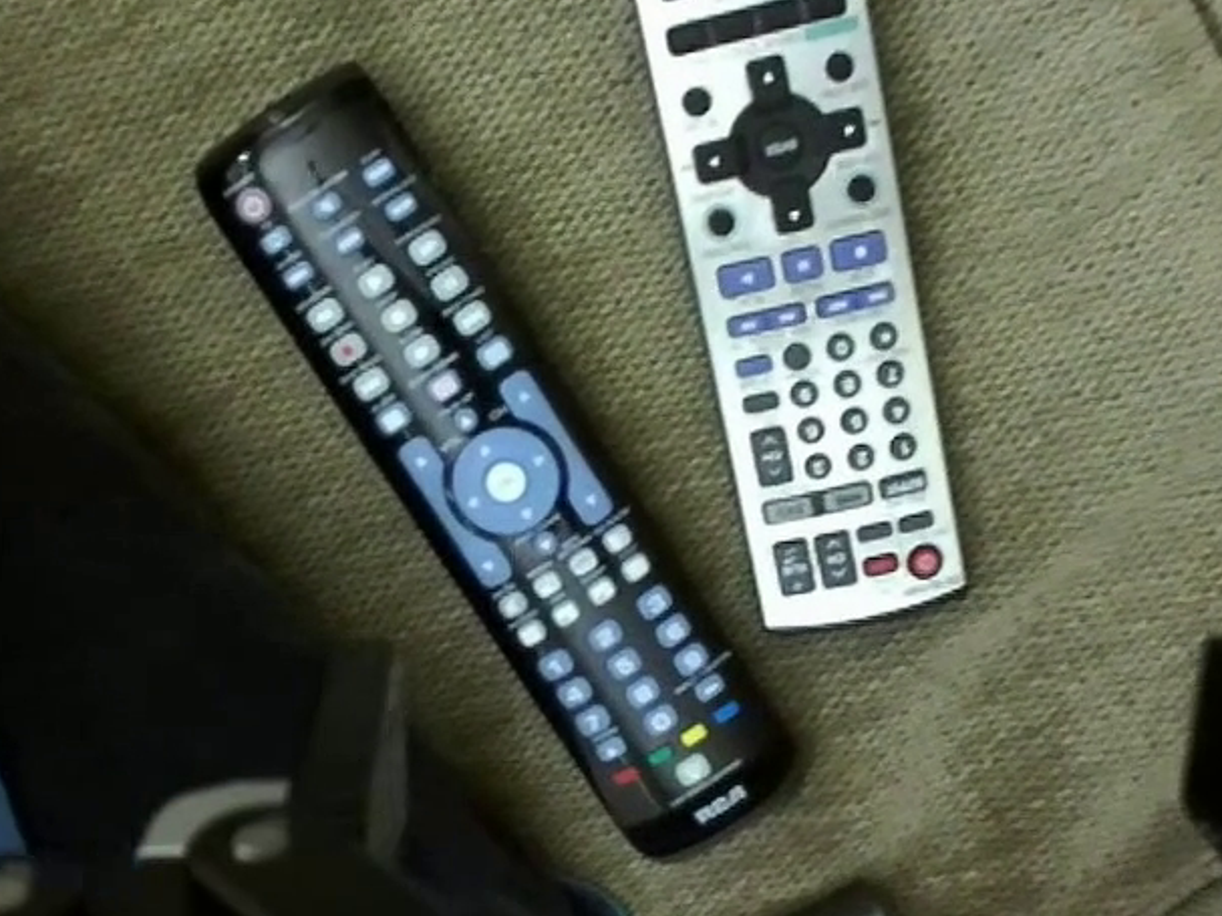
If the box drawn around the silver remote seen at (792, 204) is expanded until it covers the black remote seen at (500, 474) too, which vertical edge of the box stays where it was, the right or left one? right
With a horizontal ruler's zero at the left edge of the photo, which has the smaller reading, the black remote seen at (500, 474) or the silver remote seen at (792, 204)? the black remote
